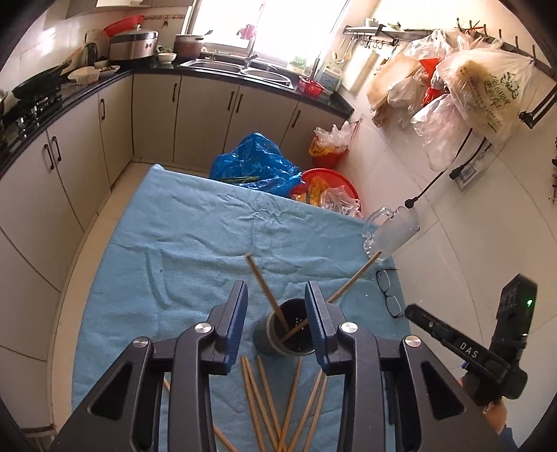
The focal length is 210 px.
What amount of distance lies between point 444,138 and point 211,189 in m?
0.701

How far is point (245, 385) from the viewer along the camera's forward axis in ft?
0.872

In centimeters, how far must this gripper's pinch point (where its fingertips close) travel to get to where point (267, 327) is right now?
16.0

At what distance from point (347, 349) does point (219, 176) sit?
2.451ft

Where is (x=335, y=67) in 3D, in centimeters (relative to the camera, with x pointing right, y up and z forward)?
(43.7, 123.6, 121.2)

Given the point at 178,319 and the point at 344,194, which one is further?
the point at 344,194

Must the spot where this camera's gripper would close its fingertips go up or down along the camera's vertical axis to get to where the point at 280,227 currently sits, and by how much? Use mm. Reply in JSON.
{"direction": "up", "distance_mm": 45}

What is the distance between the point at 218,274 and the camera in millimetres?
367

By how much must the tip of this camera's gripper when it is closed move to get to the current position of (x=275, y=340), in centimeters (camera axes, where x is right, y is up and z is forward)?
(-0.2, -10.3, 11.6)

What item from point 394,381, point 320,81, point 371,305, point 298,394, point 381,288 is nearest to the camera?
point 394,381

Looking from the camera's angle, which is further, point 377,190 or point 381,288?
point 377,190

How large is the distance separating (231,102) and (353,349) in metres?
1.348

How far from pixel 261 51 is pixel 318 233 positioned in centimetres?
163.5

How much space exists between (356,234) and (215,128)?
1.127 meters

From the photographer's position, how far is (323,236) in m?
0.519

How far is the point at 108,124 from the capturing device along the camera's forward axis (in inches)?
32.24

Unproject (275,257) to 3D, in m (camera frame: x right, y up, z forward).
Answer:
(-0.004, -0.052, 0.432)

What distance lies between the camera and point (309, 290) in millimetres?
111

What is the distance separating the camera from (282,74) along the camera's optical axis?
50.88 inches

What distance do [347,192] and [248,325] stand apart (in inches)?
30.57

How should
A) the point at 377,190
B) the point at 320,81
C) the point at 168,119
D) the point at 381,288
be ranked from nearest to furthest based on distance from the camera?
1. the point at 381,288
2. the point at 377,190
3. the point at 168,119
4. the point at 320,81

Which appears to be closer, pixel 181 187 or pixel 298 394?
pixel 298 394

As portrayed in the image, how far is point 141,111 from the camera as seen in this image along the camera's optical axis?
1.044m

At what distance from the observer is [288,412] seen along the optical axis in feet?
0.812

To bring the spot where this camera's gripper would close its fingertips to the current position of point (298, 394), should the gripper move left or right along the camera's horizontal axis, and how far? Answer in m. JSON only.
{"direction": "right", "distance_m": 0.036}

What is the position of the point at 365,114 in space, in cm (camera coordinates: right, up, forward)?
(49.5, 66.2, 100.4)

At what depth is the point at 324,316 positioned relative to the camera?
0.088m
